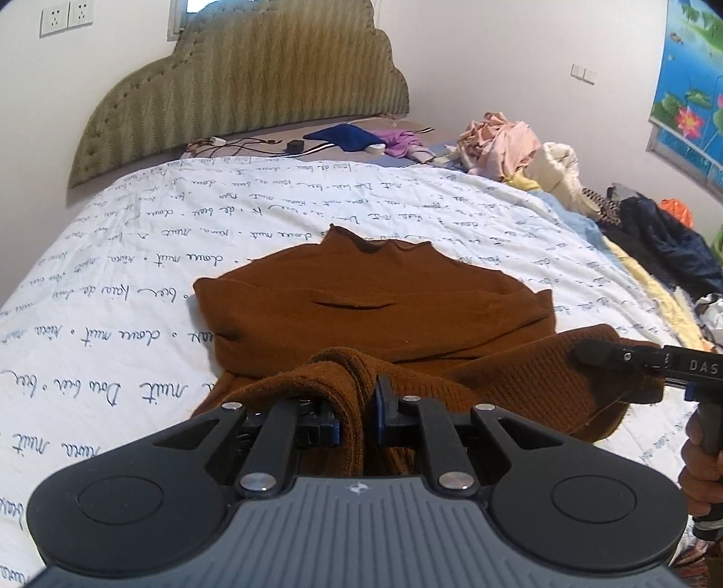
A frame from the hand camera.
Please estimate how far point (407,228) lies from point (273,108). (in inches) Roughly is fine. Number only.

39

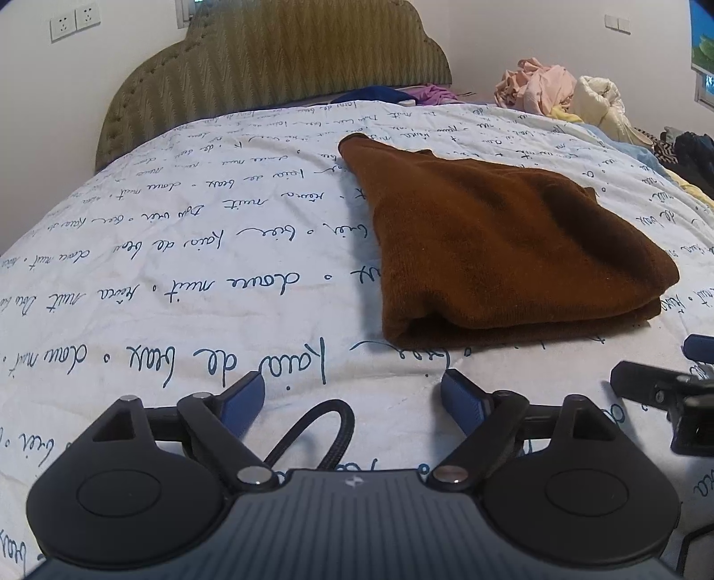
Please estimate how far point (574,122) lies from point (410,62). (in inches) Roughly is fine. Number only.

51

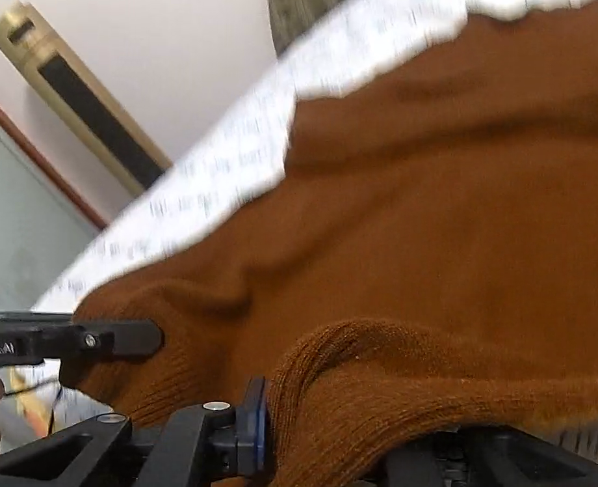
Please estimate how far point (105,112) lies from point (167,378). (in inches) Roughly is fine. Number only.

39

